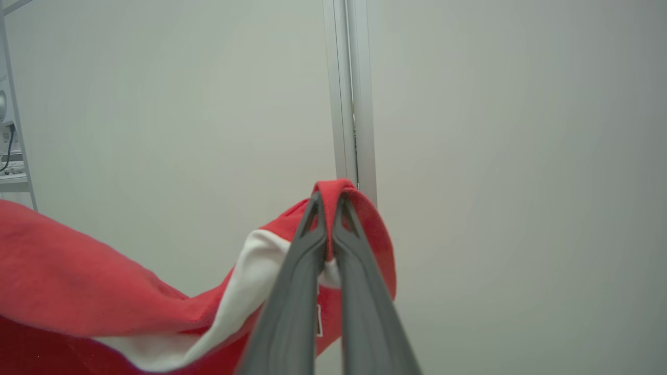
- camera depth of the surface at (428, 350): 18.5 inches.
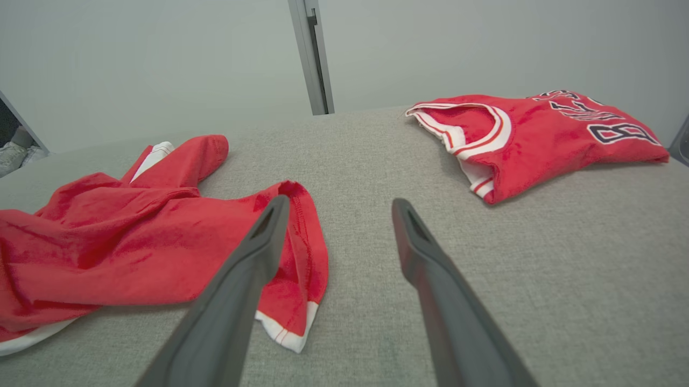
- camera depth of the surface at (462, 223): 8.1 inches.
